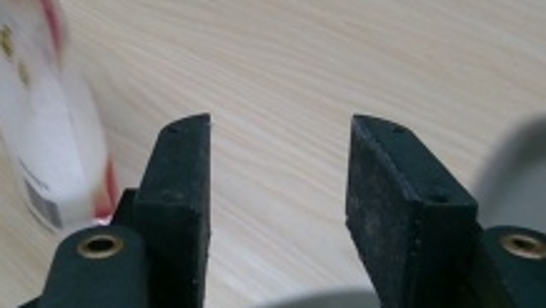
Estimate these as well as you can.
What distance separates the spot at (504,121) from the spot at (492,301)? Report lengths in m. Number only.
0.334
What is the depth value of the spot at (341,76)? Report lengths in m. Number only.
0.399
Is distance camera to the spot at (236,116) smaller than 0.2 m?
no
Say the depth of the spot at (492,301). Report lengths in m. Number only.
0.068
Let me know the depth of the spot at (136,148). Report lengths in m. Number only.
0.341
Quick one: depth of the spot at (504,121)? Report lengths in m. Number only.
0.374
